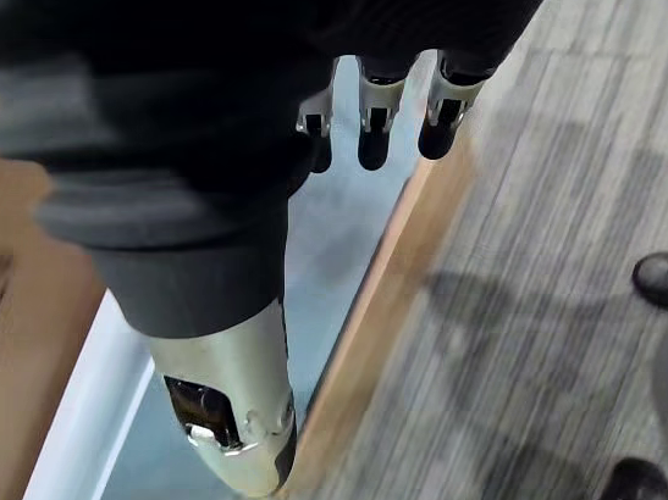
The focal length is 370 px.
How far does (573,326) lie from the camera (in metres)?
0.51

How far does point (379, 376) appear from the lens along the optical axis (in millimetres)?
584

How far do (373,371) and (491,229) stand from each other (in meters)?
0.28

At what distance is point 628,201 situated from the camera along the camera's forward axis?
51.4 cm

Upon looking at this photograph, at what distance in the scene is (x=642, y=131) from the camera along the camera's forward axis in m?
0.52

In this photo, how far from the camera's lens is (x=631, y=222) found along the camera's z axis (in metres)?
0.51

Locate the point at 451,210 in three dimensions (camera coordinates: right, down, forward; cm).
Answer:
(17.5, -6.0, 56.4)

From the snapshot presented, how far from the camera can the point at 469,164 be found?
60.6 cm

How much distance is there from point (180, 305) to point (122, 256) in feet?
0.04

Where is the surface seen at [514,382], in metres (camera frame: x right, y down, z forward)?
(0.250, 0.184, 0.526)

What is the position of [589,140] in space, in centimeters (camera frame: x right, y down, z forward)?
(36.5, -15.7, 54.6)

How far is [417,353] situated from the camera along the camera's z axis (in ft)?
1.91

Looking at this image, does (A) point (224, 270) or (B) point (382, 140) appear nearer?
(A) point (224, 270)

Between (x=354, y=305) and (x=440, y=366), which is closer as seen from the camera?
(x=354, y=305)

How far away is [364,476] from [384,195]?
1.506ft

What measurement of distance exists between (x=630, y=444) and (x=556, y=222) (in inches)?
11.53

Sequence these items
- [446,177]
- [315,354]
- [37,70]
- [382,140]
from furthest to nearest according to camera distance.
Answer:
[446,177] > [315,354] > [382,140] > [37,70]

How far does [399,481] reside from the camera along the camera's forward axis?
0.56 metres

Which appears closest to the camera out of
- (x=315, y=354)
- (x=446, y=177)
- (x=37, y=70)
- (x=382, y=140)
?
(x=37, y=70)

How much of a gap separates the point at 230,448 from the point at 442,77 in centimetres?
13.2

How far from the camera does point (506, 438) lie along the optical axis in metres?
0.52

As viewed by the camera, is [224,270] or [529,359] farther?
[529,359]

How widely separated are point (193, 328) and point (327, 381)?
0.36 meters
